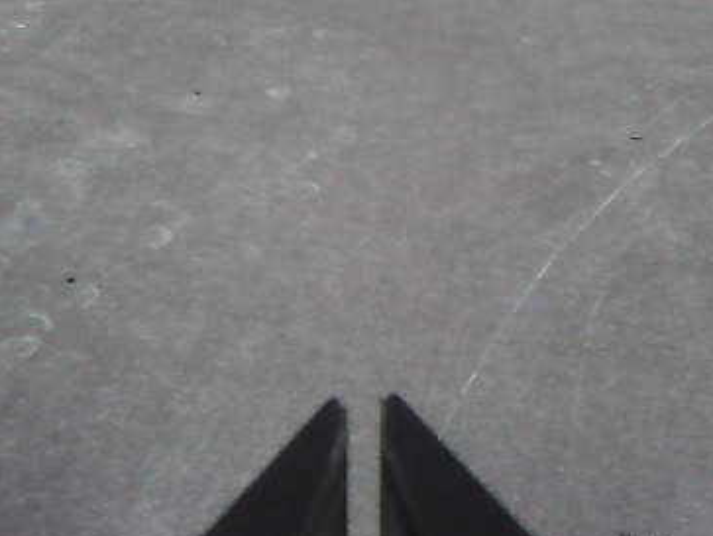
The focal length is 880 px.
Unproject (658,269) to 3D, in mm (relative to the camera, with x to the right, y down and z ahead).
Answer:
(125, 1, 366)

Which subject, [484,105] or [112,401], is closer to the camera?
[112,401]

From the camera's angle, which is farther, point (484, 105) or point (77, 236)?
point (484, 105)

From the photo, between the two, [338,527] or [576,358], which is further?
[576,358]

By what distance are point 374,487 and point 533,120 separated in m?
0.261

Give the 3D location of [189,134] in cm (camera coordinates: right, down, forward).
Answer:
(-7.9, -6.3, 41.5)

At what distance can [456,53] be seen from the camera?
1.716 ft

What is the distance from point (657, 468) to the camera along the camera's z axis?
280 mm

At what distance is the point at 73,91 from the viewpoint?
437 millimetres

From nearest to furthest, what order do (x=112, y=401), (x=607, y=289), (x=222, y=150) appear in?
(x=112, y=401)
(x=607, y=289)
(x=222, y=150)

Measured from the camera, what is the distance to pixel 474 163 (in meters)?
0.420

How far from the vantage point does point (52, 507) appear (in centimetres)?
24.6

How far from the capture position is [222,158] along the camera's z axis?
0.401 meters

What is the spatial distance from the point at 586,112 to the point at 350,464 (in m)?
0.281

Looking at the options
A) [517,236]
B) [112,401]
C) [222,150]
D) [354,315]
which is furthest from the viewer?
[222,150]

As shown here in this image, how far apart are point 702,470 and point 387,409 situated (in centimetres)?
19.9

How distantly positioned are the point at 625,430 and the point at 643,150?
0.203 m

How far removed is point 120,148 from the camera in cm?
39.8

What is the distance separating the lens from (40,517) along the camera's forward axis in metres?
0.244

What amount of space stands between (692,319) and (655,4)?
1.202 feet

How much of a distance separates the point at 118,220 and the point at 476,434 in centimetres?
16.7

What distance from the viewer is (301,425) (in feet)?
0.916

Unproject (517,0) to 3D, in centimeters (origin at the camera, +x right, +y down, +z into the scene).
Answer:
(11.2, -18.6, 60.8)
